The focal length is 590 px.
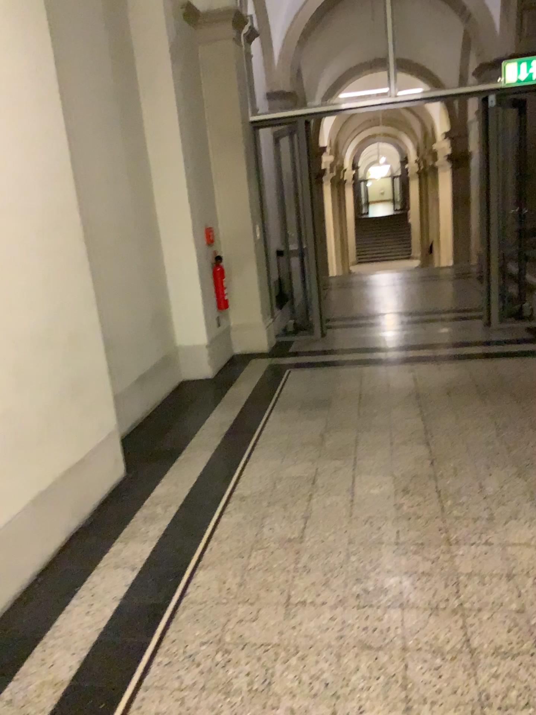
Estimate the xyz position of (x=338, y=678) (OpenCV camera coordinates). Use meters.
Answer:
(0.21, 0.99, 1.79)

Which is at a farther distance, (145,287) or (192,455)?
(145,287)

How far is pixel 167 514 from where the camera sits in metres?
2.87

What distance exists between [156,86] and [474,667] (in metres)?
4.41

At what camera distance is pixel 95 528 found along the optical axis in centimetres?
280

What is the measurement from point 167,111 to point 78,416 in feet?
9.39

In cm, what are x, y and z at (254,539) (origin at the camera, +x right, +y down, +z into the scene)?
(-6, 83, 259)

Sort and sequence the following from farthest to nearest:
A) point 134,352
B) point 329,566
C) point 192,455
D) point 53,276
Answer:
point 134,352 → point 192,455 → point 53,276 → point 329,566

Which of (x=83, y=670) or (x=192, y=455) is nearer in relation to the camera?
(x=83, y=670)

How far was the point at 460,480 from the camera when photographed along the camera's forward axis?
2.93 m

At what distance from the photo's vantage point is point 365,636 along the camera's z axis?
1946mm

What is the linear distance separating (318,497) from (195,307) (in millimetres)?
2501

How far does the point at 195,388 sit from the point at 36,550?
2541mm

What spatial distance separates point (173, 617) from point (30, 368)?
1.18 m

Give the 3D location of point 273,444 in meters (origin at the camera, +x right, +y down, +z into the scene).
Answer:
(0.04, 0.57, 3.61)

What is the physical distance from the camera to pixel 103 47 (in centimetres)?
401

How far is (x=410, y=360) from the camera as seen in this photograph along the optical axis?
195 inches

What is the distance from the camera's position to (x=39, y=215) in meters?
2.66

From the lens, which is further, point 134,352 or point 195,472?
point 134,352

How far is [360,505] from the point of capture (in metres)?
2.78

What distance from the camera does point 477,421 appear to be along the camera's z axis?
3643 mm

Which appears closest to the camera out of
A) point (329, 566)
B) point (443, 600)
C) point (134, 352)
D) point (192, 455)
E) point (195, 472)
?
point (443, 600)

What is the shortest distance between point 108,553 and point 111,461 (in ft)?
2.52
